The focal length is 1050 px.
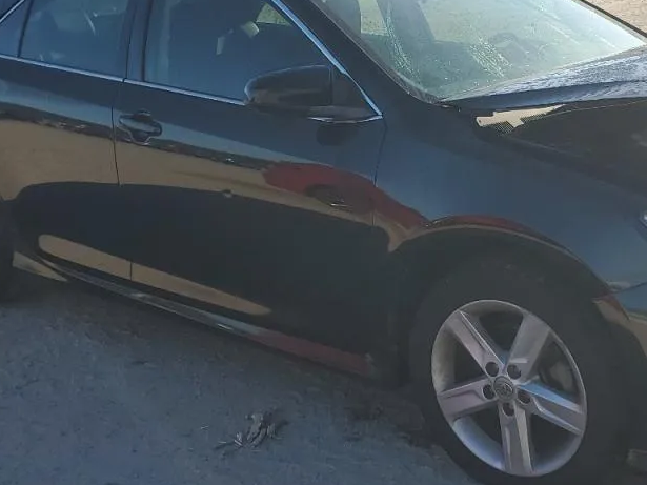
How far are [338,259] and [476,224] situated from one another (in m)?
0.58

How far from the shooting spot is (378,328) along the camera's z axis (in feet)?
11.0

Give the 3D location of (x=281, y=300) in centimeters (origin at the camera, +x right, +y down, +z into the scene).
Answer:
(-14, 20, 363)

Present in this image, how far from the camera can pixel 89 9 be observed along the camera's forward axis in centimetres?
447

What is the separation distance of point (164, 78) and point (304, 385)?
1.28 metres

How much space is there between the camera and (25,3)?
484 centimetres

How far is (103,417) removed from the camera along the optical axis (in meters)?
3.95

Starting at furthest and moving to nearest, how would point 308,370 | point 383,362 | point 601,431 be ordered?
point 308,370 > point 383,362 > point 601,431

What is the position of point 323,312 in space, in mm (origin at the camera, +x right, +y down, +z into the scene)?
(3, 231, 3509)

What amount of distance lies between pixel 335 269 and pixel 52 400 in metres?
1.35

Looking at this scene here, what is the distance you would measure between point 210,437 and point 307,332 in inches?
20.2

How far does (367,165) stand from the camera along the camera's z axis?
10.8 feet

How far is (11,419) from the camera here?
13.1ft

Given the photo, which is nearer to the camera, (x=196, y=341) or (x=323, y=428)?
(x=323, y=428)

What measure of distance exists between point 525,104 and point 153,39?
5.74 feet

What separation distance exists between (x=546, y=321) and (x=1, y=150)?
9.21 feet

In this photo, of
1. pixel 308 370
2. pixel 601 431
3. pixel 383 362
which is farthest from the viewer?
pixel 308 370

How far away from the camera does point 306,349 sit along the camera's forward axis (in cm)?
361

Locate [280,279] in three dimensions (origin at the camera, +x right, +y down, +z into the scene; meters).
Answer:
(-0.14, 0.12, 3.61)

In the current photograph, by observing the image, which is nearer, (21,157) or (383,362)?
(383,362)

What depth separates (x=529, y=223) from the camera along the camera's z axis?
288 cm

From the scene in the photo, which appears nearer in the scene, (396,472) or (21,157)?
(396,472)

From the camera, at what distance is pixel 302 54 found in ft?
11.8
